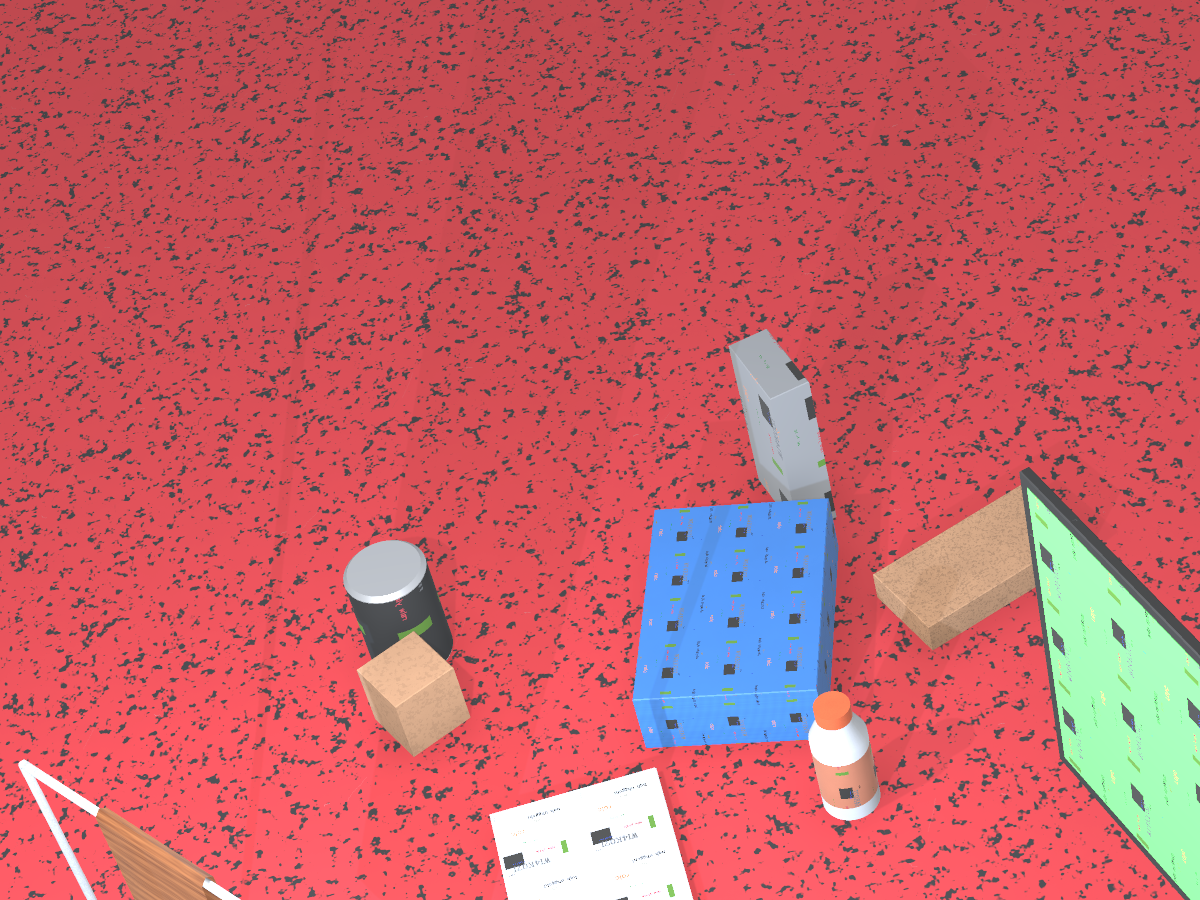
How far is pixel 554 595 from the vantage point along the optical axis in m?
2.71

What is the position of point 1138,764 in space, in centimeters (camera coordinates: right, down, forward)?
(37.9, 22.1, 213.8)

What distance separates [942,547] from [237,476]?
0.71m

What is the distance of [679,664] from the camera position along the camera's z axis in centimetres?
253.9

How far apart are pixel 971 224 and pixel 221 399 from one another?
2.477 ft

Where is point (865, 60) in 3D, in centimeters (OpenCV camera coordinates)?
(27.8, -40.7, 317.7)

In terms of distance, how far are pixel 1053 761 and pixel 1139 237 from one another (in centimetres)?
64.3

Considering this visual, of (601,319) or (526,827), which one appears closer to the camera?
(526,827)

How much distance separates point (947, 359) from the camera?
283.1cm

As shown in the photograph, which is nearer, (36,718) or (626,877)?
(626,877)

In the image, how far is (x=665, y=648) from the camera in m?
2.56

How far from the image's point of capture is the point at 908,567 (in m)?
2.61

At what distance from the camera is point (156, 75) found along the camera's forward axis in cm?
341.1

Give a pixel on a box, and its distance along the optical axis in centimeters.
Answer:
(961, 572), 259.6 centimeters

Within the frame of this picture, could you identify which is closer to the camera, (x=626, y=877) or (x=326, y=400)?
(x=626, y=877)

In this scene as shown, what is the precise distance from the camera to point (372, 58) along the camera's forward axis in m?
3.35

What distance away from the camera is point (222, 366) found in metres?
3.03

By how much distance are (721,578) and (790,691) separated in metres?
0.15
